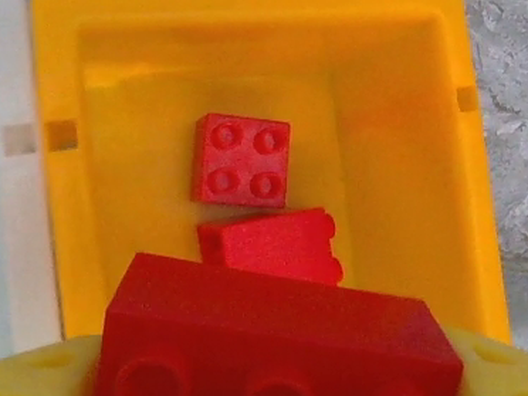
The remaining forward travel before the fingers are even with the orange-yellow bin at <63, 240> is 3.7 cm.
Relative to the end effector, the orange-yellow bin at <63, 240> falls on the left.
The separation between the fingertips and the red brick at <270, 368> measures 2.4 cm.
